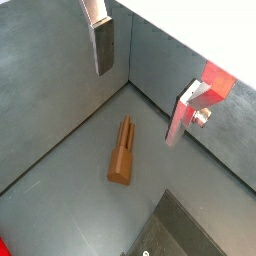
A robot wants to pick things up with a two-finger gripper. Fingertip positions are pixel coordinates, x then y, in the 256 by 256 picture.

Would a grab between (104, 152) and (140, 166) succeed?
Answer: Yes

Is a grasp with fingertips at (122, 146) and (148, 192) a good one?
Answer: No

